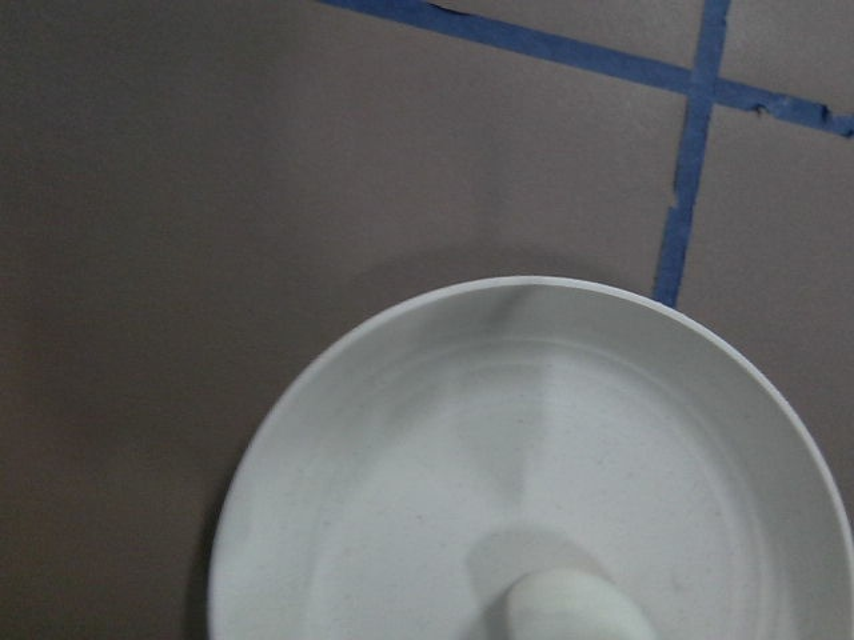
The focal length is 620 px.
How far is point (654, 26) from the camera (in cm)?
23.6
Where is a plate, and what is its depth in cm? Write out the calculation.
Pixel: (335, 442)
Opposite edges: (243, 458), (822, 458)
Apparent span = 822 - 243 = 579 px
Actual span ≈ 19.2 cm
Distance = focal length × actual span / apparent span = 620 × 19.2 / 579 = 20.6 cm
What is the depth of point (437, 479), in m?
0.22
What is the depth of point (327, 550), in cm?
21.2
